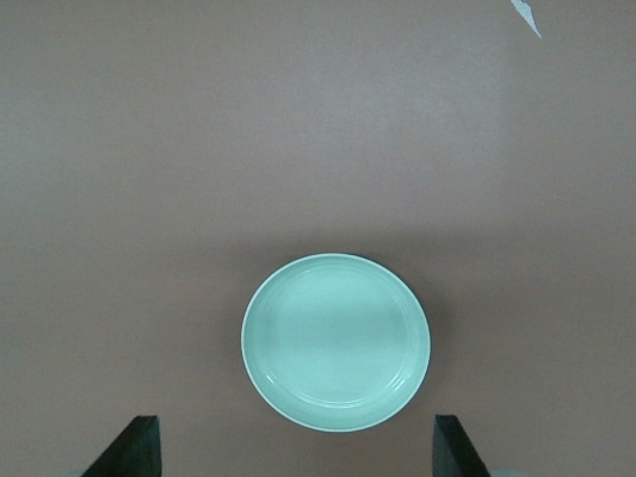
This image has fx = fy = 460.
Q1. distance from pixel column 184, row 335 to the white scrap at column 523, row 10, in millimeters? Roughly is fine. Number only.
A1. 481

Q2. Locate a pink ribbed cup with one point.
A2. Not found.

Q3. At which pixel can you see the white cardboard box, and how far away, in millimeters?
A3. Not in this picture.

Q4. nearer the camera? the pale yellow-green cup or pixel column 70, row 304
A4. Not in frame.

